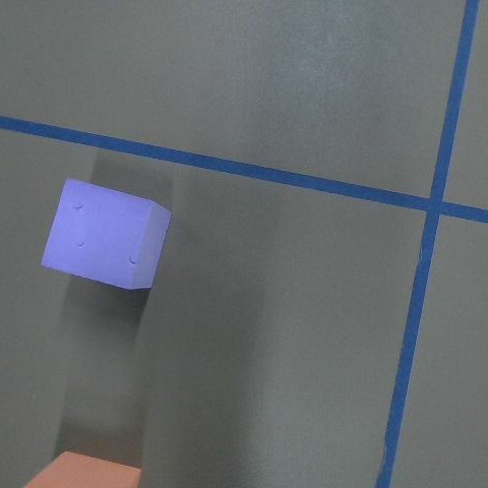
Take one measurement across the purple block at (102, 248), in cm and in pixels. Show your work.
Real size ≈ 6.1 cm
Edge pixels: (94, 280), (119, 191)
Size in the image = √((119 - 94)² + (280 - 191)²) = 92 px
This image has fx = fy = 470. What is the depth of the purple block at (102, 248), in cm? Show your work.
Distance = focal length × real size / size in the image = 470 × 6.1 / 92 = 31.2 cm
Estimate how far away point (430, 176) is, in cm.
36.4
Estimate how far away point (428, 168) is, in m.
0.364
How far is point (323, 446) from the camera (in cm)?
35.2
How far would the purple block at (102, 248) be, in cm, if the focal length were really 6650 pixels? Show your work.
Distance = focal length × real size / size in the image = 6650 × 6.1 / 92 = 440.9 cm
